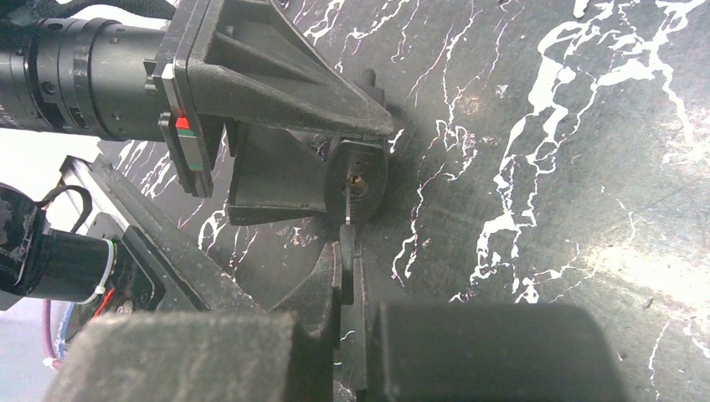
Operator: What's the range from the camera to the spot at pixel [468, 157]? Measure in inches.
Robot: 7.3 inches, roughly.
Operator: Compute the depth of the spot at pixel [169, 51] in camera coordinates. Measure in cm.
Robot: Close to 13.9 centimetres.
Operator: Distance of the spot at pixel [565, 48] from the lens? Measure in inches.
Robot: 6.9 inches or so.
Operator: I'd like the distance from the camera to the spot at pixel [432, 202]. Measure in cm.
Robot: Maybe 18.9 centimetres.
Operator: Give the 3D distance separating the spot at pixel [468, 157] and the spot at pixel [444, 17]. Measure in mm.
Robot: Just about 102 millimetres.
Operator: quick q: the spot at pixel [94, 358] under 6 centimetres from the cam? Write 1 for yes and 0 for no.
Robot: 1
